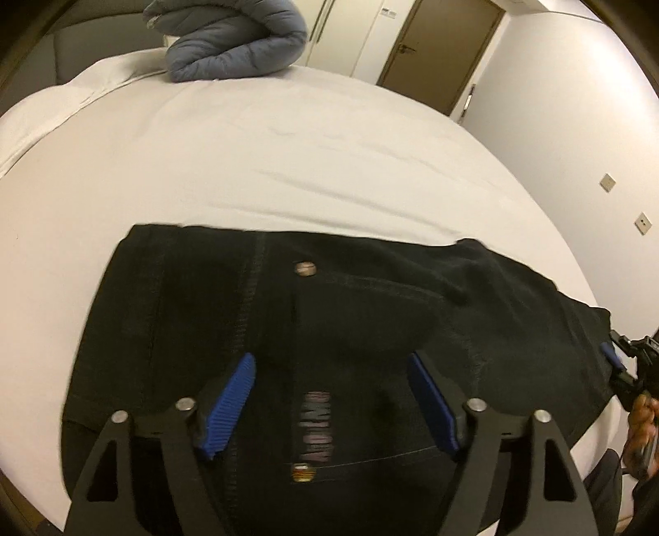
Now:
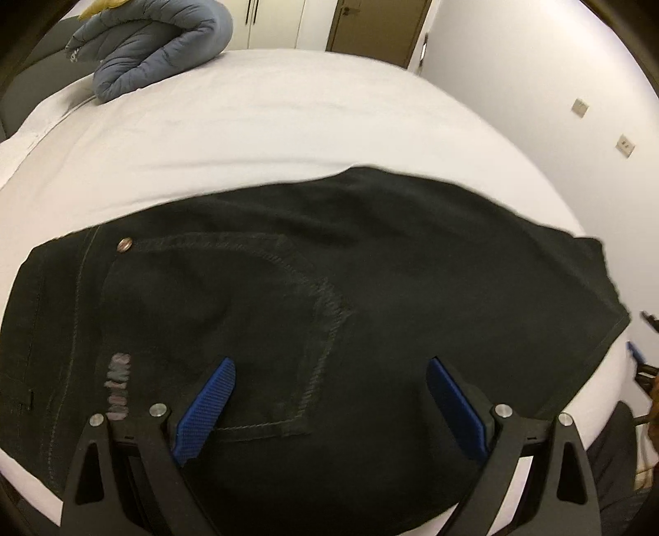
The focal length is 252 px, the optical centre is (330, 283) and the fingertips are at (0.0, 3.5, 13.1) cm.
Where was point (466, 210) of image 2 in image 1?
[530, 286]
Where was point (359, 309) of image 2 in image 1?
[488, 361]
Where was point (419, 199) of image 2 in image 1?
[505, 274]
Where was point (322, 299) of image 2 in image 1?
[470, 351]
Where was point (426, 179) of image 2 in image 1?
[508, 258]
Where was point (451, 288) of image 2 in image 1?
[525, 346]
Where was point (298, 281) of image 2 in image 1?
[454, 336]
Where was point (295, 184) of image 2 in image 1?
[430, 247]
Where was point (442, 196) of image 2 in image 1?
[518, 274]
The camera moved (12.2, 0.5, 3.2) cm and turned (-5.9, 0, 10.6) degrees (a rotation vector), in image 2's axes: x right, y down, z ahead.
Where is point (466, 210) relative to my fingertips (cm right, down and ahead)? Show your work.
Match in image 1: (530, 286)
Lens distortion: too large to triangulate
Depth ≈ 21.2 cm
Right of the camera ≈ 13.3 cm
Down from the camera ≈ -7.1 cm
From the fingertips = (right, down, depth) - fingertips = (13.3, -7.1, 21.2) - (0.0, 3.5, 13.1) = (13.3, -10.6, 8.1) cm
Would closing now pinch that exact spot? no
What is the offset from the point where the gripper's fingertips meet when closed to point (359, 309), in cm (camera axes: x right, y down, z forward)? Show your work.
Match in image 1: (488, 361)
Lens distortion: too large to triangulate
Depth ≈ 14.6 cm
Right of the camera = (x - centre x) * depth / focal length = (359 - 330) * 14.6 / 252 = 1.7 cm
Down from the camera = (y - centre y) * depth / focal length = (309 - 283) * 14.6 / 252 = 1.5 cm
From the fingertips = (right, down, depth) - fingertips = (1.7, 1.5, 14.6) - (0.0, 3.5, 13.1) = (1.7, -2.0, 1.5) cm
Would closing now pinch that exact spot? no
